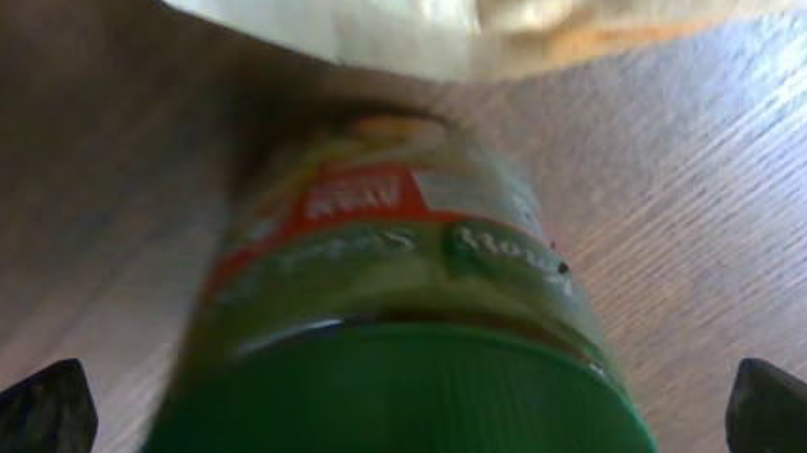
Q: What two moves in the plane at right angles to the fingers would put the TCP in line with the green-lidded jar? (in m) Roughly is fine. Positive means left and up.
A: +0.00, +0.03
